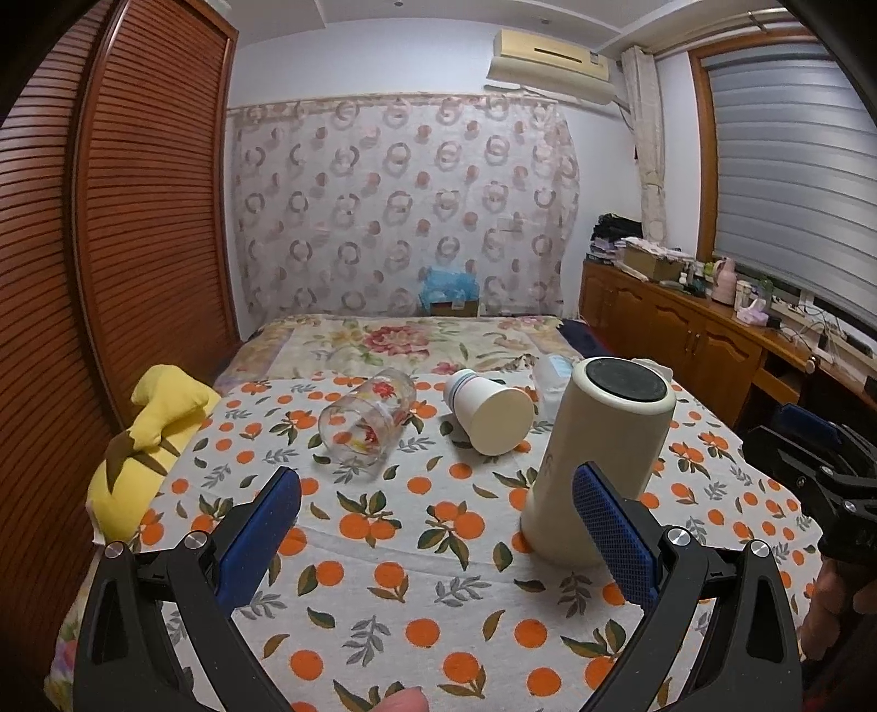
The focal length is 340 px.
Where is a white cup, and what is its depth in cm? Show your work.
Position in the image: (488, 411)
Opposite edges: (472, 446), (497, 382)
Size in pixels = sqrt((497 - 472)**2 + (446 - 382)**2) = 69 px
Real size ~ 6.3 cm
Depth = focal length * real size / size in pixels = 340 * 6.3 / 69 = 31.0 cm
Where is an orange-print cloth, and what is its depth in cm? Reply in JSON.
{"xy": [411, 548], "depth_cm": 22.4}
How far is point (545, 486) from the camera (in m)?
0.201
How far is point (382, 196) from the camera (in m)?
1.897
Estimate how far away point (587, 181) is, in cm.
192.6
